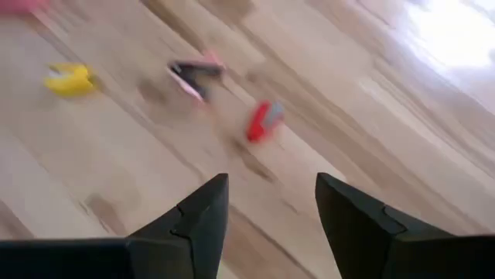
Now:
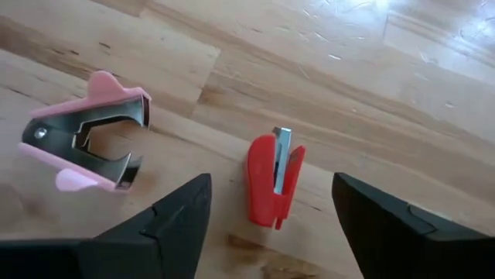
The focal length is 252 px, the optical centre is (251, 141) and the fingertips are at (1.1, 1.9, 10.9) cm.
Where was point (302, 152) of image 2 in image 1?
[282, 117]
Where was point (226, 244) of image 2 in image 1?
[231, 143]
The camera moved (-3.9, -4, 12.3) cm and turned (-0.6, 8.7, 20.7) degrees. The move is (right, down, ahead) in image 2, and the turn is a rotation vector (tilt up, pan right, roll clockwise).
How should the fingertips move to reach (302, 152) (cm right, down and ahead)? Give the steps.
Match in image 1: (282, 117)
Lens distortion: small
Corrected for the turn = (282, 117) rotated by (0.6, -8.7, -20.7) degrees = (234, 112)
Parallax in x = 234 - 302 = -68 px
Pixels from centre = 234 - 251 = -17 px
Depth = (focal length · move right - pixels from centre · move ahead) / parallax = (252 · (-3.9) - (-17) · 12.3) / (-68) = (-982.8 - (-209.1)) / (-68) = -773.7 / (-68) = 11.4 cm
Right of the camera = (x - centre x) · depth / focal length = (302 - 251) · 11.4 / 252 = 2.3 cm
Down from the camera = (y - centre y) · depth / focal length = (152 - 141) · 11.4 / 252 = 0.5 cm
From the fingertips = (right, down, depth) - fingertips = (2.3, 0.5, 11.4) - (1.1, 1.9, 10.9) = (1.2, -1.4, 0.5) cm
Is that point where the fingertips would close? maybe
